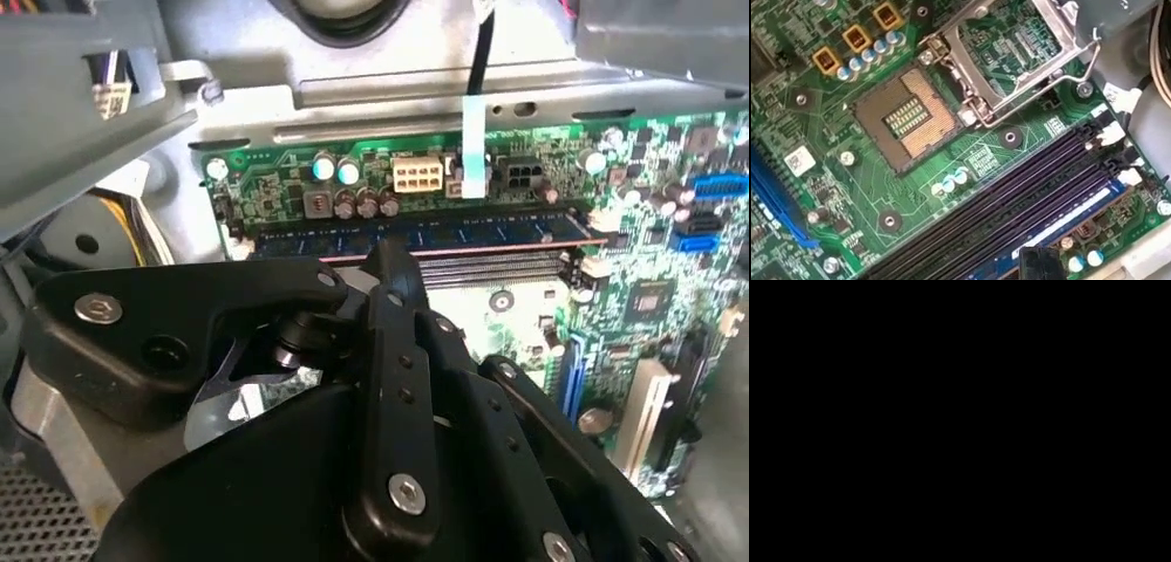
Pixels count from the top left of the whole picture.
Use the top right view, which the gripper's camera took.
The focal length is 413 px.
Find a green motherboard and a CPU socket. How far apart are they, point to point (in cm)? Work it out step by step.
Green motherboard: pixel (832, 196), depth: about 20.9 cm
CPU socket: pixel (912, 113), depth: about 20.5 cm
Gap in the image plane: about 5.9 cm
Depth gap = 20.9 - 20.5 = 0.4 cm
Total distance = sqrt(gap in the image plane^2 + depth gap^2) = sqrt(5.9^2 + 0.4^2) = 5.9 cm
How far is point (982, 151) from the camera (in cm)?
20.6
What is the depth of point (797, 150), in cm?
20.7
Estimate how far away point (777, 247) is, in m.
0.212
